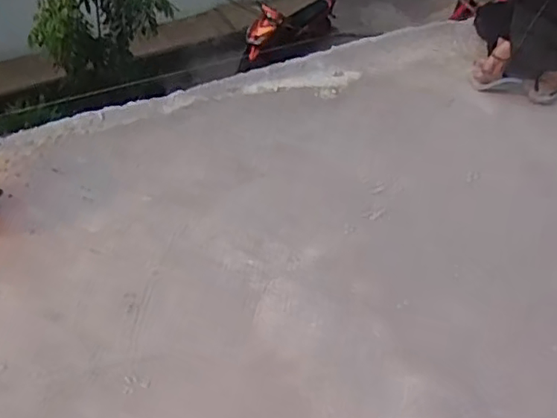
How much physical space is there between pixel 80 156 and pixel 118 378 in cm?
79.2

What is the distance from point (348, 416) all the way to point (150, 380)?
487 mm

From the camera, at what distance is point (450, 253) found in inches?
67.63

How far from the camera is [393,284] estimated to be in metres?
1.689

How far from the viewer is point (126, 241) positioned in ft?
5.595

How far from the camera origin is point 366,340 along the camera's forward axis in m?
1.596

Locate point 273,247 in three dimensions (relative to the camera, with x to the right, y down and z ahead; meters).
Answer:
(-0.015, 0.113, 1.745)

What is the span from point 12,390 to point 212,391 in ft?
1.589

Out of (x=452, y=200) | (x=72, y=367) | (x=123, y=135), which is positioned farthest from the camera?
(x=123, y=135)

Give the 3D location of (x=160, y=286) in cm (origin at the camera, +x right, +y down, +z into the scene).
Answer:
(-32.8, 21.5, 164.3)

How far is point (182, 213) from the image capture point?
177.8 centimetres

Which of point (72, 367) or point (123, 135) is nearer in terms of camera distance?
point (72, 367)

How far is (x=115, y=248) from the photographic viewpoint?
168.8cm

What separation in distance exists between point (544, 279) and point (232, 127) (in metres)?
1.072

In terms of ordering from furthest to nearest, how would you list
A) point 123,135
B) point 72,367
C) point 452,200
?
point 123,135 → point 452,200 → point 72,367

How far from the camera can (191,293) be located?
1.652 metres

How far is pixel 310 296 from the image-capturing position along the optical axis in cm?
167.4

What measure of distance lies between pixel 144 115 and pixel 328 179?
2.340 ft

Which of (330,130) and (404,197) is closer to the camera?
(404,197)

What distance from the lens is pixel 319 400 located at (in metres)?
1.485

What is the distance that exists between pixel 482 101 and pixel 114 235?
50.99 inches

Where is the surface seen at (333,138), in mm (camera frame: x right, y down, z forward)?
(182, -238, 2011)

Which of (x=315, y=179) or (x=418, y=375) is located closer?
(x=418, y=375)
